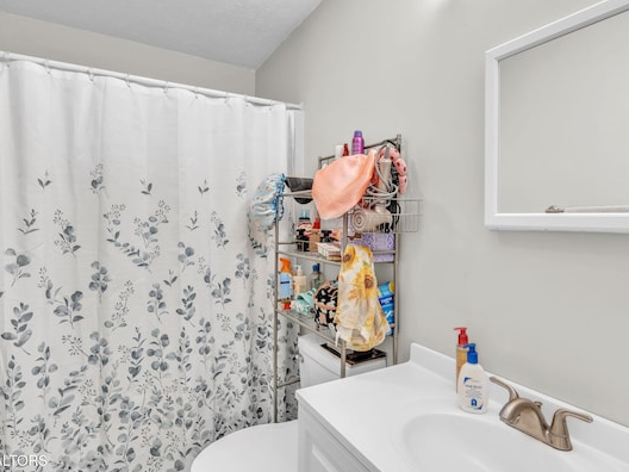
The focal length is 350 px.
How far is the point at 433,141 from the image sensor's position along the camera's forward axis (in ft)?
3.73

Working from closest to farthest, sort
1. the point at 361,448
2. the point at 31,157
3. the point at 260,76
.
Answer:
the point at 361,448 → the point at 31,157 → the point at 260,76

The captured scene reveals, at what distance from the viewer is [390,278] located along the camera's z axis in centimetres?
132

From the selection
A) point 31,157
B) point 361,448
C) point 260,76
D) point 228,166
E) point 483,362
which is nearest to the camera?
point 361,448

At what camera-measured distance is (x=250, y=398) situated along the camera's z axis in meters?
1.84

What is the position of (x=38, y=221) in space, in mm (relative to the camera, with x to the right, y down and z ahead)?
(-1088, -60, 1387)

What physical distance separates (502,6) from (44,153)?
1683mm

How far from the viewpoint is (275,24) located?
75.1 inches

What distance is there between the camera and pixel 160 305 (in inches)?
63.0

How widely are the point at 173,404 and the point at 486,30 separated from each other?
191cm

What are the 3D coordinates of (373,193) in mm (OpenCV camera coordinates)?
(198, -142, 1152)

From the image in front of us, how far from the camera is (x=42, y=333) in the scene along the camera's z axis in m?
1.40

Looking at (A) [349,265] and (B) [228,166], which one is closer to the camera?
(A) [349,265]

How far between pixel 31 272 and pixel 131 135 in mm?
678

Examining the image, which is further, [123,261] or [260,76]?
[260,76]

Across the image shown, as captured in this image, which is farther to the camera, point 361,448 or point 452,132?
point 452,132

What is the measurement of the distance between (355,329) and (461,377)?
331mm

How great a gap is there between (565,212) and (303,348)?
1122mm

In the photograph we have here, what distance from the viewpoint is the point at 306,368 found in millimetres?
1523

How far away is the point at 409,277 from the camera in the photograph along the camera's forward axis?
4.08ft

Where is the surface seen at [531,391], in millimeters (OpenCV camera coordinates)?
(551, 393, 876)

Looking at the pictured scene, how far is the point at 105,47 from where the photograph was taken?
2.09 metres

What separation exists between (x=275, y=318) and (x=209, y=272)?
399mm
